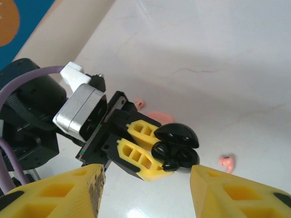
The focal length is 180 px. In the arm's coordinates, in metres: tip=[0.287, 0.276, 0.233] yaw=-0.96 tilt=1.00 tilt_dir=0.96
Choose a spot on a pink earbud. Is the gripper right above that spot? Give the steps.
Pink earbud: at (227, 161)
Going straight down, the gripper lands at: (214, 186)
Offset right in the image: about 0.026 m
Offset up in the image: about 0.034 m
Image right, in the arm's axes = (cos(yaw), sin(yaw)) = (cos(-0.96), sin(-0.96)) = (0.574, -0.819)
Image up, in the arm's axes = (-sin(yaw), cos(yaw)) = (0.819, 0.574)
Move = offset right * image right + offset up * image up = 0.026 * (0.574, -0.819) + 0.034 * (0.819, 0.574) = (0.043, -0.002) m
Goal = tip + move = (0.287, 0.276) + (0.043, -0.002) = (0.330, 0.274) m
Distance to move = sqrt(0.043^2 + (-0.002)^2) = 0.043 m
Lined up (within 0.02 m)? 0.043 >= 0.02, so no
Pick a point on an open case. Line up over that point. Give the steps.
Open case: at (178, 136)
Going straight down, the gripper lands at: (214, 186)
Offset right in the image: about -0.003 m
Offset up in the image: about 0.039 m
Image right, in the arm's axes = (cos(yaw), sin(yaw)) = (cos(-0.96), sin(-0.96)) = (0.574, -0.819)
Image up, in the arm's axes = (-sin(yaw), cos(yaw)) = (0.819, 0.574)
Move = offset right * image right + offset up * image up = -0.003 * (0.574, -0.819) + 0.039 * (0.819, 0.574) = (0.030, 0.025) m
Goal = tip + move = (0.287, 0.276) + (0.030, 0.025) = (0.317, 0.301) m
Distance to move = sqrt(0.030^2 + 0.025^2) = 0.039 m
Lined up to begin with (within 0.02 m)? 0.039 >= 0.02, so no
